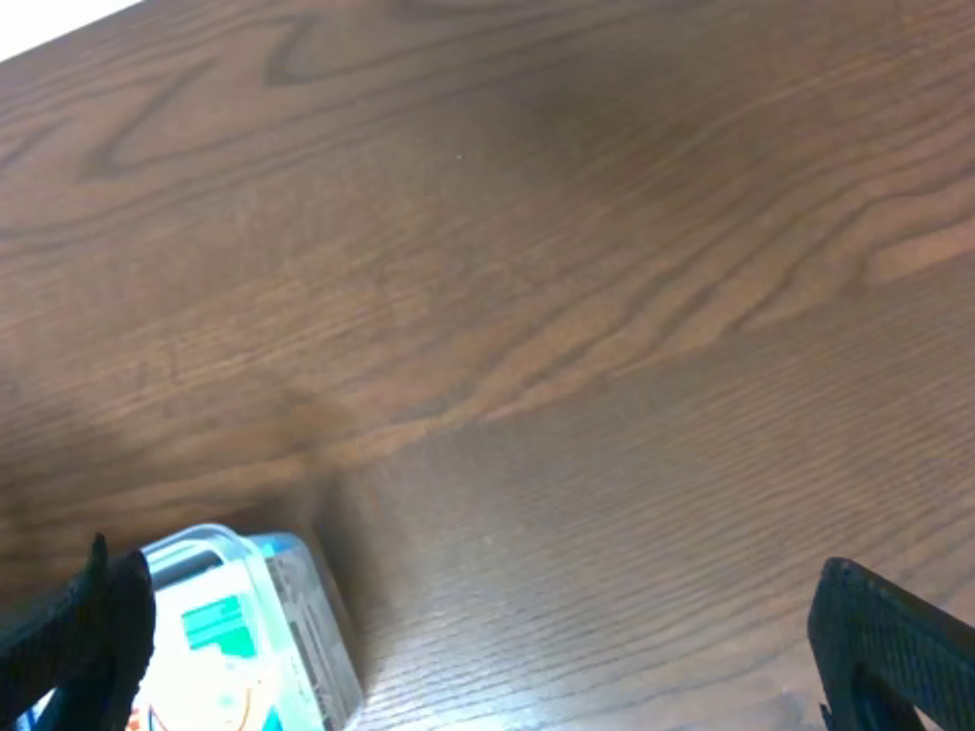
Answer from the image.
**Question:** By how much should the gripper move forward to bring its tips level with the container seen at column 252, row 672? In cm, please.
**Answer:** Approx. 16.0 centimetres.

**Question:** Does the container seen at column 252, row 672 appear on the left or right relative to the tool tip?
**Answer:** From what I can see, left.

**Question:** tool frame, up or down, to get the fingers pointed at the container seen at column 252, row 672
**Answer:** Move the gripper down.

